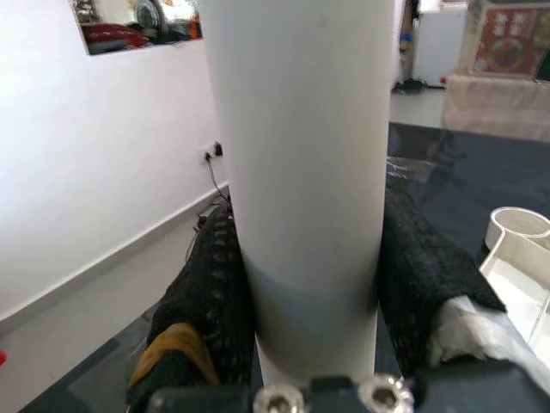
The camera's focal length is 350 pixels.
Query: Please report the distance between the lens and the leg seen at (x=301, y=172).
Result: 6 centimeters
Query: Which one is less deep in the scene, the spot at pixel (x=529, y=35) or the spot at pixel (x=267, y=216)?
Result: The spot at pixel (x=267, y=216)
Query: If I'm looking through this camera, how far away is the spot at pixel (x=235, y=234)?
Result: 8 centimeters
Query: Of the two, the spot at pixel (x=463, y=107) and the spot at pixel (x=209, y=239), which is closest to the camera?
Result: The spot at pixel (x=209, y=239)
Query: How far off is the spot at pixel (x=259, y=320) from whoever took this picture?
Result: 8 centimeters
Query: Is it more than 3 centimeters from the camera to the spot at pixel (x=338, y=286)? Write 1 for yes and 0 for no.
Result: 1
